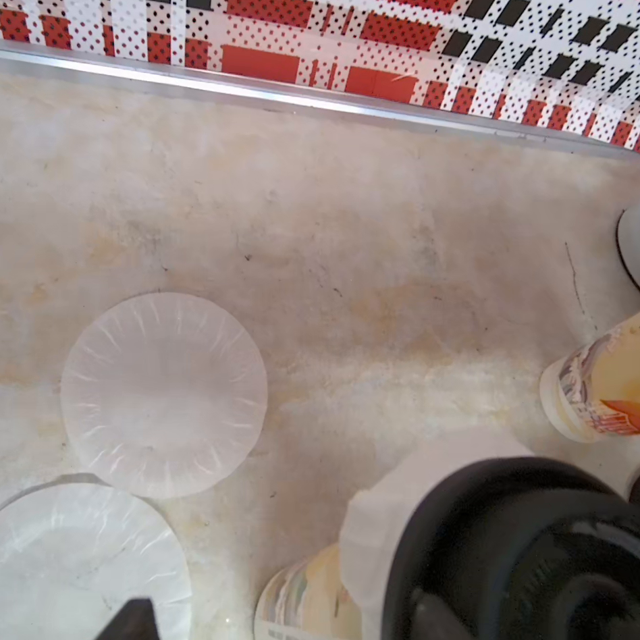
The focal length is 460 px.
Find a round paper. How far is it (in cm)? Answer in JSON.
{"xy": [162, 379], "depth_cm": 27.5}
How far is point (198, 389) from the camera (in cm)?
27.8
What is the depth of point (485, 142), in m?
0.42
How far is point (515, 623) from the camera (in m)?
0.09
